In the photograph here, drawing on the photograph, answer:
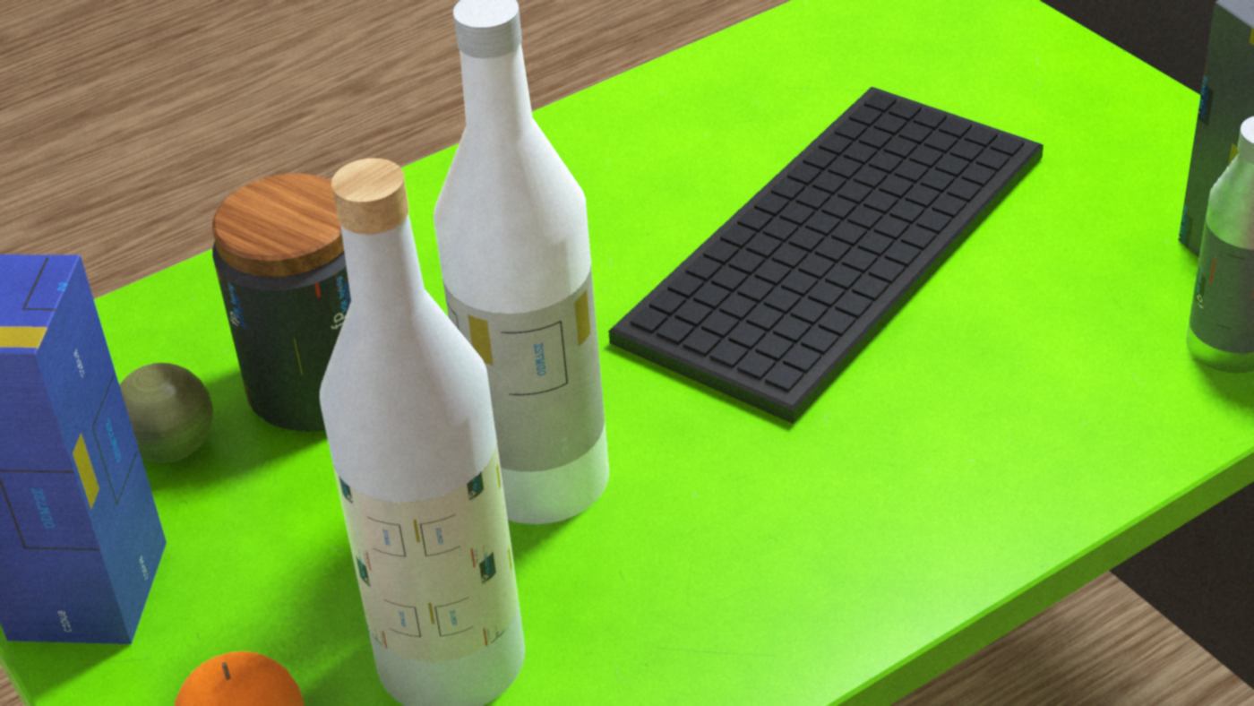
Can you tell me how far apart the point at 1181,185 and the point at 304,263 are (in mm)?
570

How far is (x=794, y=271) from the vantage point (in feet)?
4.012

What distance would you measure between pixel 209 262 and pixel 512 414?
33.3 cm

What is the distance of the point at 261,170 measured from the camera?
8.156ft

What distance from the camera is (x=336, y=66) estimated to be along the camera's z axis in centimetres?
265.2

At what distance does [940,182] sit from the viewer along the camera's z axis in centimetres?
128.2

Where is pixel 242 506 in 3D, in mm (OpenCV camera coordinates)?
(-214, 85, 1123)

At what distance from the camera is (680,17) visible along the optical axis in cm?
269.5

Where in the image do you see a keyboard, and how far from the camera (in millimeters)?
(827, 252), 1235 millimeters

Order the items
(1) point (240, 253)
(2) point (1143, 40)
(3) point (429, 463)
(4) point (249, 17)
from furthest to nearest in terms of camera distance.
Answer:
(4) point (249, 17), (2) point (1143, 40), (1) point (240, 253), (3) point (429, 463)

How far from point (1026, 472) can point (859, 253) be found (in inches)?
7.62

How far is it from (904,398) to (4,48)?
1915 mm

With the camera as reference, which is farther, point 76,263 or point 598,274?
point 598,274

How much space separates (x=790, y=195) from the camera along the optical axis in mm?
1280

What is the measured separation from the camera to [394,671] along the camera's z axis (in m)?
0.995

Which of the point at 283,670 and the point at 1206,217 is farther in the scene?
the point at 1206,217

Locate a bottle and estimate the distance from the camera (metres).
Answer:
(417,465), 0.892 metres

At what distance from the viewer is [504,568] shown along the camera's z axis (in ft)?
3.187

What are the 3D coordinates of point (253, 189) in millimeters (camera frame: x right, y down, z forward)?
(-208, -91, 1126)
